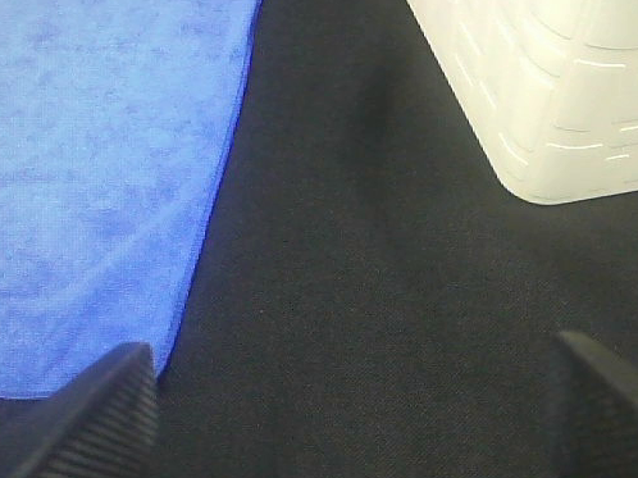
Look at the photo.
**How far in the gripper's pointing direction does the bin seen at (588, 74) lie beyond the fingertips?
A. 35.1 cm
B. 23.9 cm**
B. 23.9 cm

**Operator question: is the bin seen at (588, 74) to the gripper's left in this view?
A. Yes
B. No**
B. No

